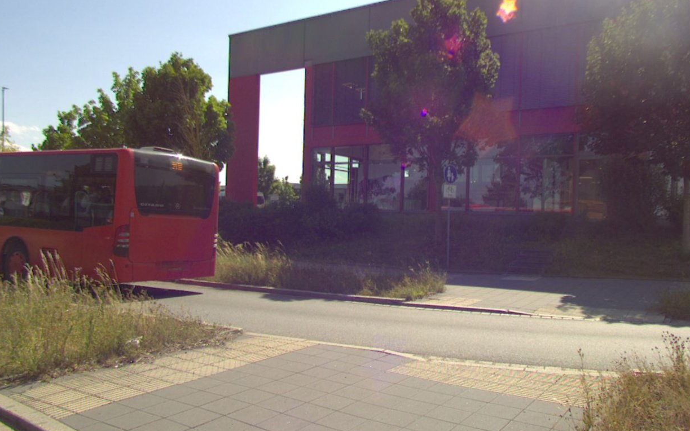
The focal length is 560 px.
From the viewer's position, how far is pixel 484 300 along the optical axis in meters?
11.4

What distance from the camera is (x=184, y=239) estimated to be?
10.8 m

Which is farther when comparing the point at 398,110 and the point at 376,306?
the point at 398,110

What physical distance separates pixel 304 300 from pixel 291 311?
6.15 ft

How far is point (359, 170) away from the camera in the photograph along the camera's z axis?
30.3 m

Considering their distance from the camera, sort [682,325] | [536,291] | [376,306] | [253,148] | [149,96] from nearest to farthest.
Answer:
[682,325] < [376,306] < [536,291] < [149,96] < [253,148]

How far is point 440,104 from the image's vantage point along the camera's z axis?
1994cm

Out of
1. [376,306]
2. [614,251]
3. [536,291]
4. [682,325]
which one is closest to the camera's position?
[682,325]

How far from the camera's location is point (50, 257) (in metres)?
11.5

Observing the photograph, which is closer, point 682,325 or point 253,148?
point 682,325

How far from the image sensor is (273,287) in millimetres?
13053

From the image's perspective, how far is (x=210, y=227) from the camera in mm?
11410

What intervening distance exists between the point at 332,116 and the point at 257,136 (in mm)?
5936

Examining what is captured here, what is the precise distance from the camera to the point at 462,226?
2346cm

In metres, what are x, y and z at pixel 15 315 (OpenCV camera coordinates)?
(-3.95, 1.17, 6.98)

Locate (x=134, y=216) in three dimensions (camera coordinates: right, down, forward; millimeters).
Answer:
(-3798, 20, 10418)

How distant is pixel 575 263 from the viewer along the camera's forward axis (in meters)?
16.2

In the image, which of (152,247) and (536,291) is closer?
(152,247)

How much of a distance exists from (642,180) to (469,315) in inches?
491

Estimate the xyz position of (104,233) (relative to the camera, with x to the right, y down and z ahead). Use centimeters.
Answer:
(-443, 33, 1065)

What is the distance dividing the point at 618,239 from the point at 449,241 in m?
5.87

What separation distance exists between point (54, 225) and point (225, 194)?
133 inches

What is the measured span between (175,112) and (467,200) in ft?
44.1
